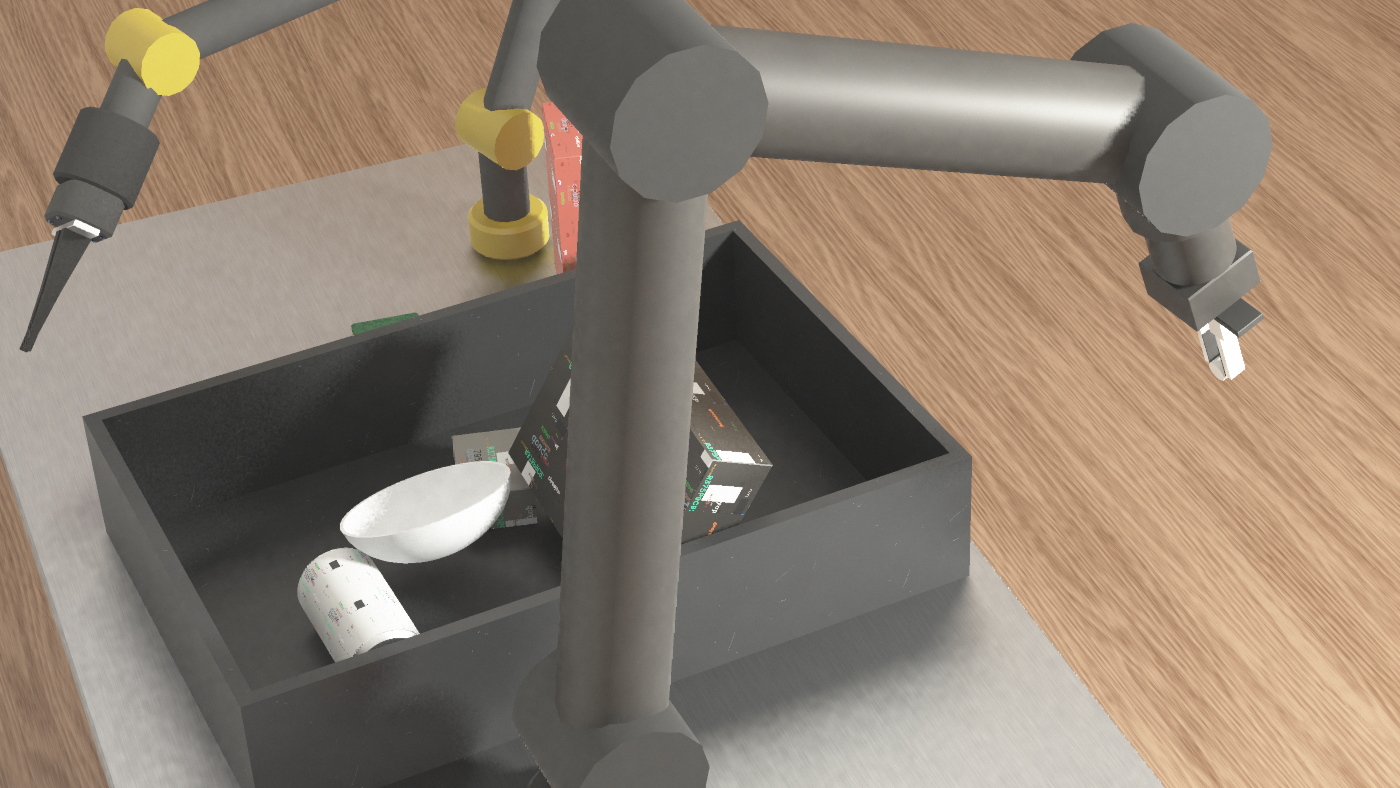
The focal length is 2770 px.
Distance from the bowl located at (x=428, y=506) to the can located at (x=351, y=604)?
=> 0.16 m.
Is pixel (x=915, y=379) more distant from the camera than 8 m? (yes/no)
=> No.
Can you tell if pixel (x=548, y=565) is closer to the camera than pixel (x=732, y=209)? (yes/no)
=> Yes.
Could you tell me how far apart pixel (x=548, y=565) and pixel (x=367, y=472) really are?
=> 0.21 m.
how far apart pixel (x=915, y=379) and pixel (x=374, y=380)
=> 1.31 m.
